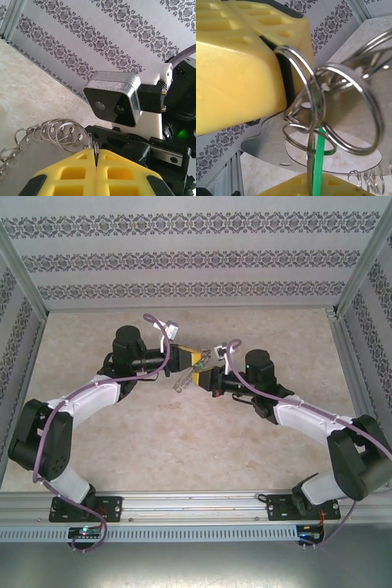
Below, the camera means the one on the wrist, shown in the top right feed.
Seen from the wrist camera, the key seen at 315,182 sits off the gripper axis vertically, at 0.021 m up.
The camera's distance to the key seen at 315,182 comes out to 0.066 m.
